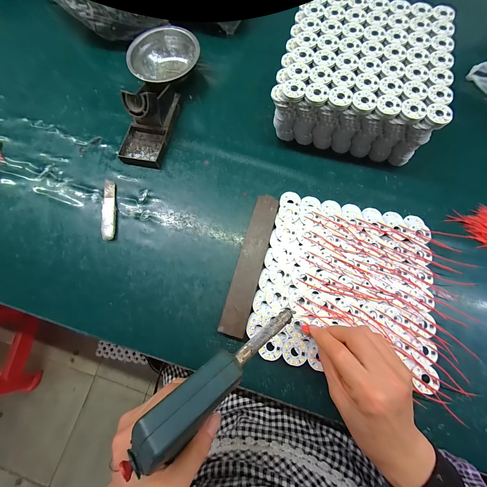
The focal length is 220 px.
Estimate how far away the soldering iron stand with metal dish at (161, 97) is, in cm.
37.6
